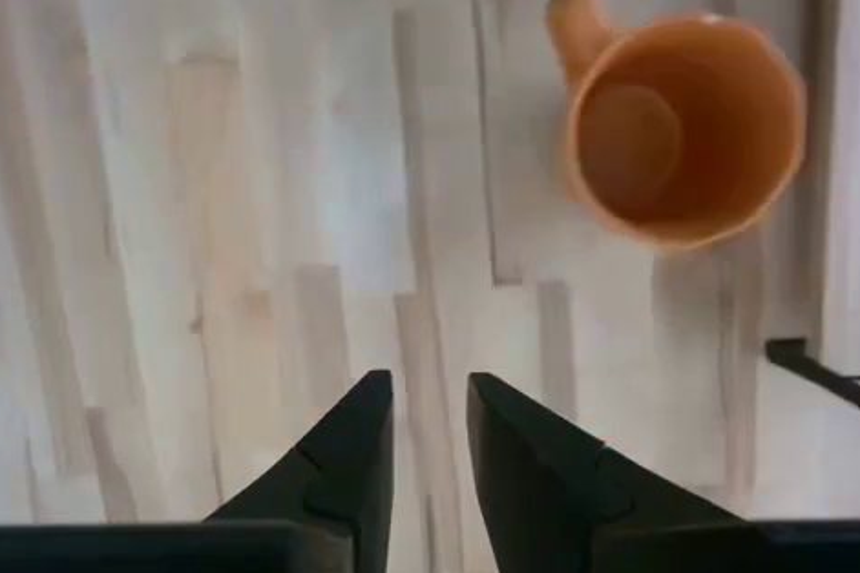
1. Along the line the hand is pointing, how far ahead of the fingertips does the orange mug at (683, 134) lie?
8.7 in
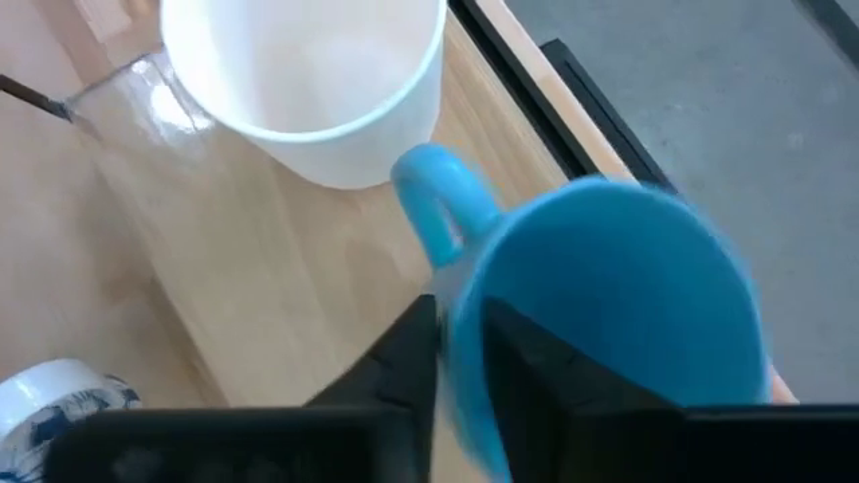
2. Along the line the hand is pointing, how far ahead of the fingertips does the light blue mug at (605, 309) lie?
1.3 in
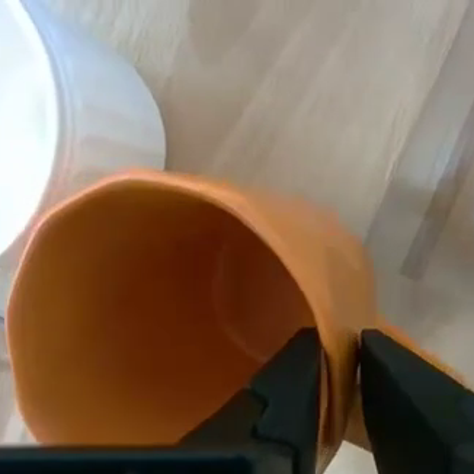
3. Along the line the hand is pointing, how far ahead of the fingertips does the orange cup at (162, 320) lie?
2.0 in
